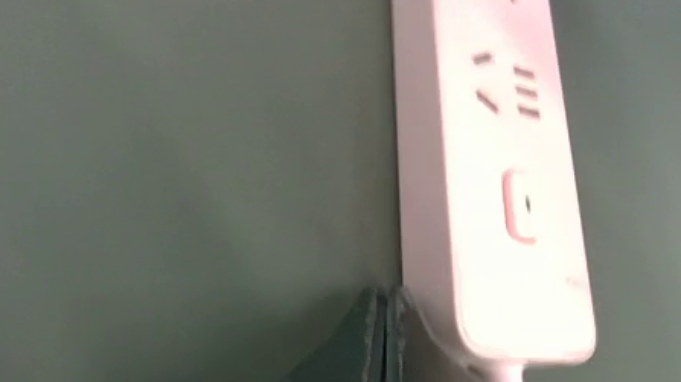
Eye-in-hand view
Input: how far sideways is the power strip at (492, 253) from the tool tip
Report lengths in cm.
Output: The left-right offset of the power strip at (492, 253) with respect to the end effector is 2.5 cm right.
